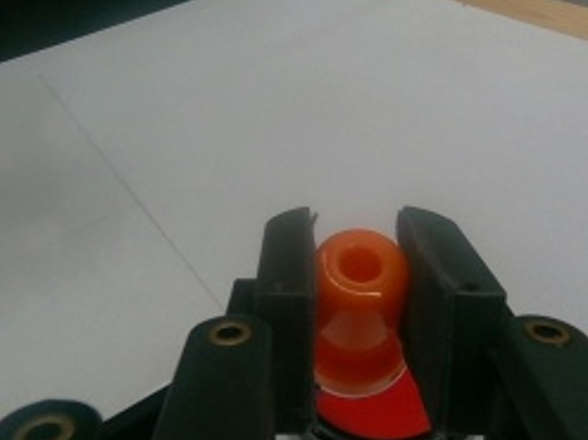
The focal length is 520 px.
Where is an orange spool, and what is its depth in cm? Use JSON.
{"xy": [363, 272], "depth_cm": 9.6}
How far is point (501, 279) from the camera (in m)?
0.200
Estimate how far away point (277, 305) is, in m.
0.074
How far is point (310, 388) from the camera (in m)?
0.076
